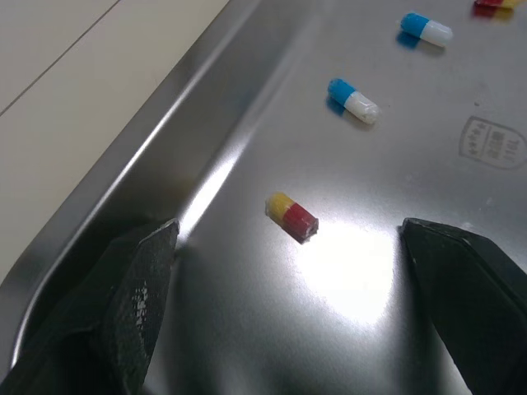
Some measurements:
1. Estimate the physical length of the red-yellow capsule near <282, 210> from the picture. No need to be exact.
0.02 m
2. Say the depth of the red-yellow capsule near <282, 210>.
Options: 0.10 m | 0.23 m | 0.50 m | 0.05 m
0.10 m
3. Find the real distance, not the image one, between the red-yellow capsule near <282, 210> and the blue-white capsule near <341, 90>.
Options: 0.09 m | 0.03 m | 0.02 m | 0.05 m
0.05 m
